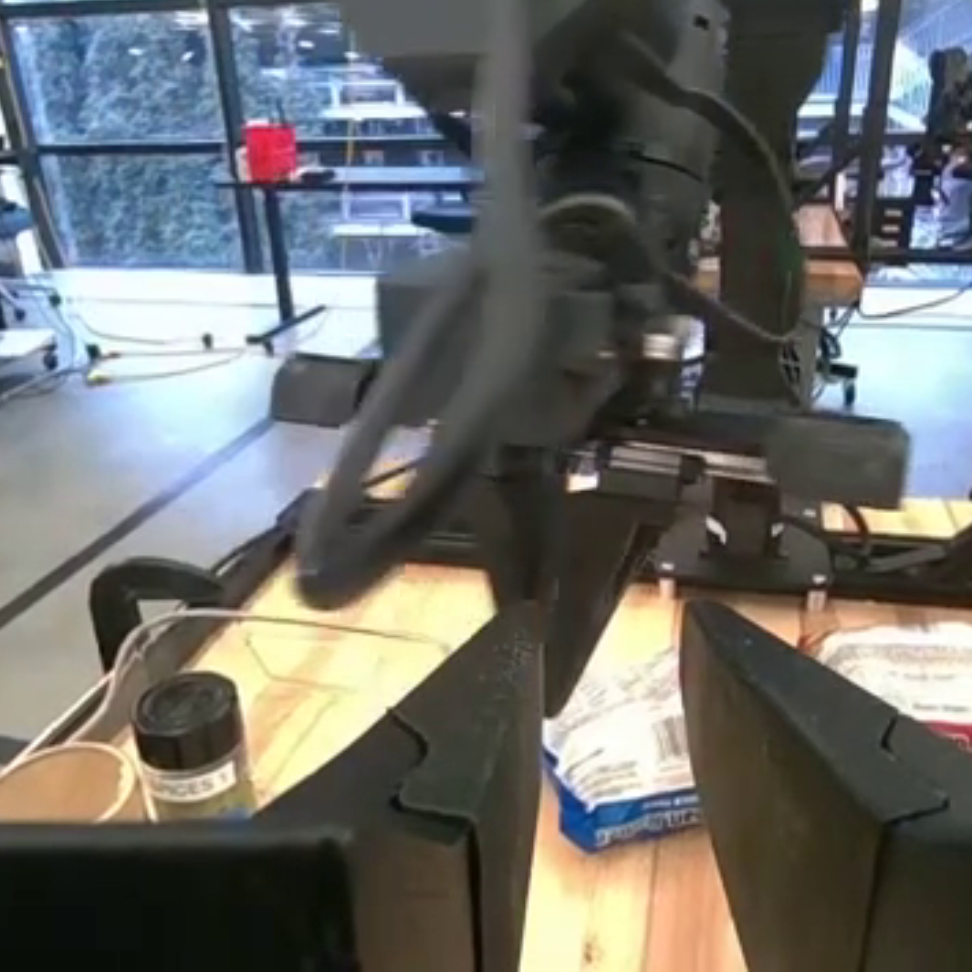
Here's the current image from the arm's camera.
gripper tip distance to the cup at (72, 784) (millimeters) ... 301
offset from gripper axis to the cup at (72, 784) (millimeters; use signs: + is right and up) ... [-186, -161]
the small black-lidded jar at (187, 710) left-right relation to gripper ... left
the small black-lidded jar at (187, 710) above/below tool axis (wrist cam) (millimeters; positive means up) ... -162
